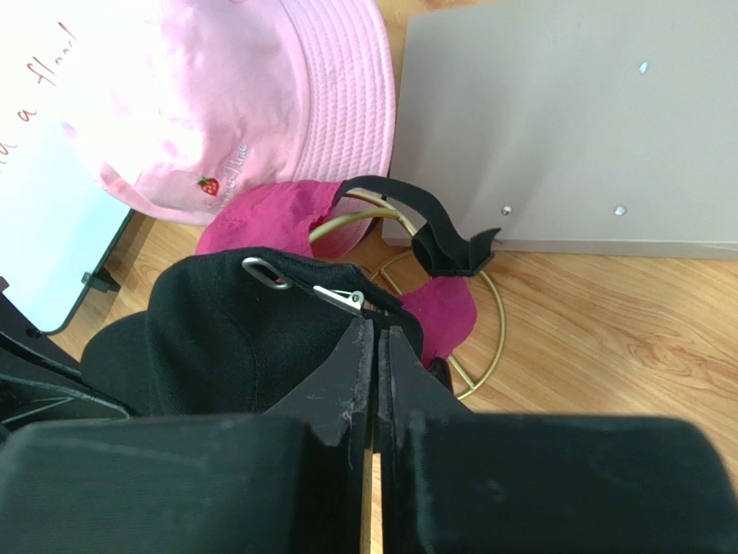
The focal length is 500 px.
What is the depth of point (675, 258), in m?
0.383
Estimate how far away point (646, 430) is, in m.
0.034
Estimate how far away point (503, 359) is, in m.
0.425
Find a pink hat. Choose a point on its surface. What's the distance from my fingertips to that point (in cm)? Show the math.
Where the fingertips would meet: at (378, 332), depth ≈ 14.9 cm
Pink hat: at (228, 95), depth ≈ 29.5 cm
Ahead = object depth − fingertip depth = 29.5 − 14.9 = 14.6 cm
Right of the fingertips ≈ -9.0 cm
Down from the fingertips ≈ -12.5 cm
Total distance = √(ahead² + right² + down²) = √(14.6² + (-9.0)² + (-12.5)²) = 21.2 cm
